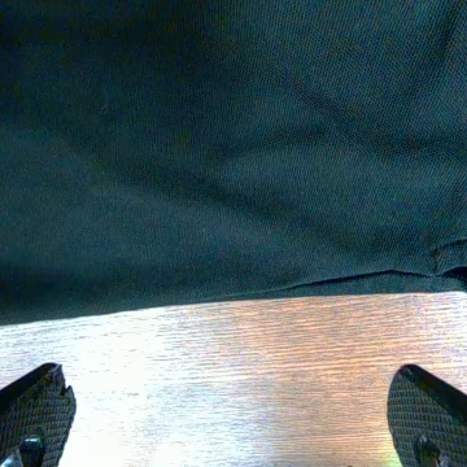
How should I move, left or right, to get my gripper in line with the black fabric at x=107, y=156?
Left

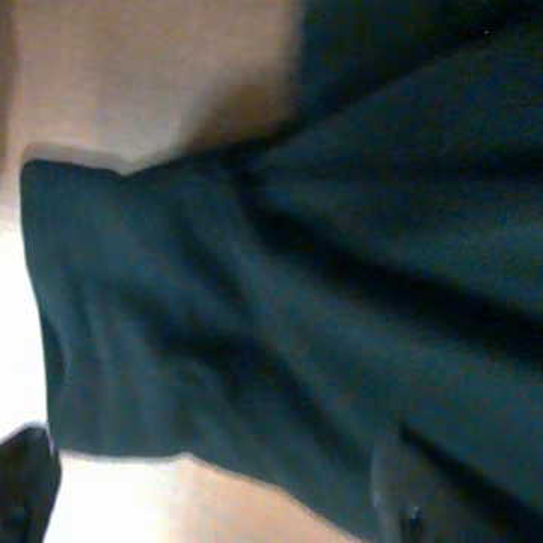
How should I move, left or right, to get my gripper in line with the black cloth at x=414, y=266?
Right

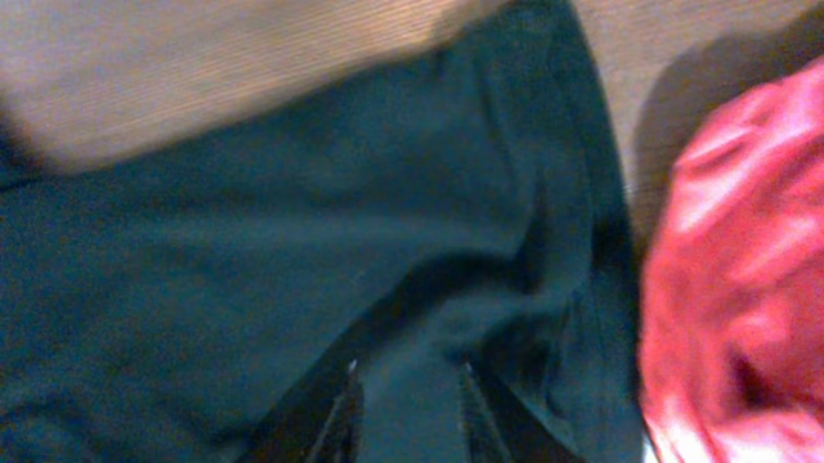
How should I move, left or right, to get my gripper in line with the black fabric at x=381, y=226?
Left

